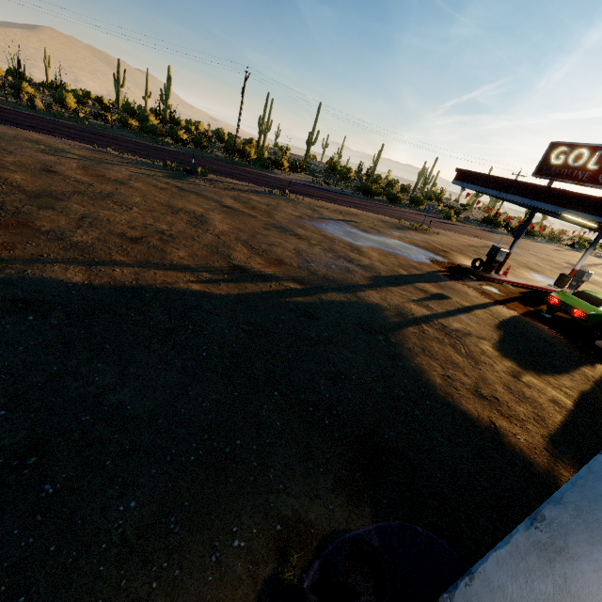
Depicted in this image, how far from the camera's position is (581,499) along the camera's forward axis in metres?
1.51

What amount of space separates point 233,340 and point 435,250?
17.3 m

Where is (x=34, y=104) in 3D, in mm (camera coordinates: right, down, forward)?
(-21955, -16147, 24781)

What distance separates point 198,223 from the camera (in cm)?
1172

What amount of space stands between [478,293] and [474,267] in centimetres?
393

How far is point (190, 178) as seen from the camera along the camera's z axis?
1825cm

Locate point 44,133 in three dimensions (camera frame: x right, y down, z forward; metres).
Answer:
(-15.25, -9.99, 17.91)

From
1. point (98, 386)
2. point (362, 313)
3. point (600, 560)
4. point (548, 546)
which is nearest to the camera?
point (600, 560)

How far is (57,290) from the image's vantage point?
5.97 metres

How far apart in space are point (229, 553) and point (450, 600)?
199 cm

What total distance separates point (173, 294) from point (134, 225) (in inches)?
179

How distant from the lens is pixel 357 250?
14.4 meters

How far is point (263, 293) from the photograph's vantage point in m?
8.12

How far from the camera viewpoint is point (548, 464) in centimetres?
515

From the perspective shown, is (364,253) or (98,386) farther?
(364,253)

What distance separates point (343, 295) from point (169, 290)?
194 inches

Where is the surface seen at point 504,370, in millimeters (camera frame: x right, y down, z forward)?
(5317, 1805, 7859)

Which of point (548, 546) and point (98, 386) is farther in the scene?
point (98, 386)

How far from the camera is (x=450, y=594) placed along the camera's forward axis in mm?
2119

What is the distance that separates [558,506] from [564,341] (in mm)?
12550

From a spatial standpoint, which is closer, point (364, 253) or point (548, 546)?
point (548, 546)

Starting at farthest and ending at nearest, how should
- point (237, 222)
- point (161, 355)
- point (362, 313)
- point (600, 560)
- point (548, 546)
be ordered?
point (237, 222)
point (362, 313)
point (161, 355)
point (548, 546)
point (600, 560)

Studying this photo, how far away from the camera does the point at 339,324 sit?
7695mm
